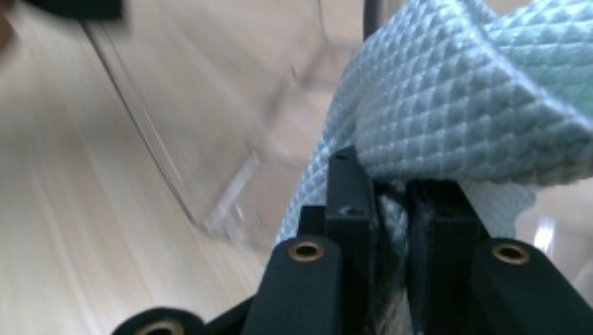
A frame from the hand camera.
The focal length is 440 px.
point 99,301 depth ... 181 mm.
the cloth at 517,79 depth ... 62 mm.
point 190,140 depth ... 232 mm.
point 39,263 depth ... 197 mm.
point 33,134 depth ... 254 mm.
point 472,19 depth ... 71 mm.
